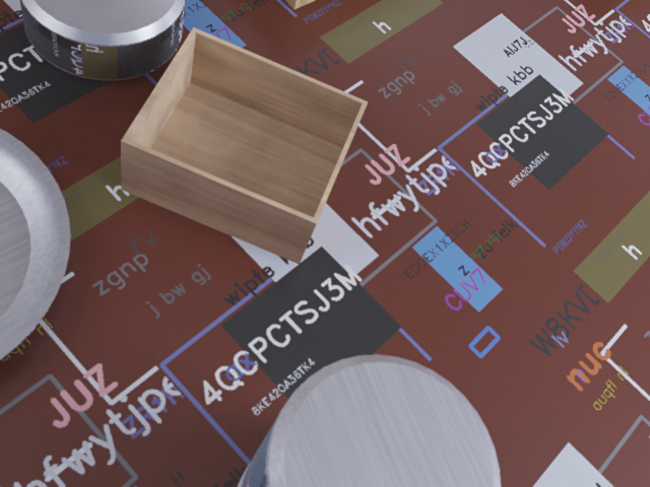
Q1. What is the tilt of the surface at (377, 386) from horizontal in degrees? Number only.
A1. 0

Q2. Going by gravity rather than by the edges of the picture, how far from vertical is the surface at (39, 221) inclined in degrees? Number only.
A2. 64

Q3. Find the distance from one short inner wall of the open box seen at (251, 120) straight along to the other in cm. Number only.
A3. 9.1

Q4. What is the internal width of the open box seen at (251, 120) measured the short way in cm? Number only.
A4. 7.5

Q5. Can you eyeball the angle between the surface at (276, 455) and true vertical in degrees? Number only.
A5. 45

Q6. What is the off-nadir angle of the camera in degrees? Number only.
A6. 32

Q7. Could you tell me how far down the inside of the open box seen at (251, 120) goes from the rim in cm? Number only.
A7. 3.9

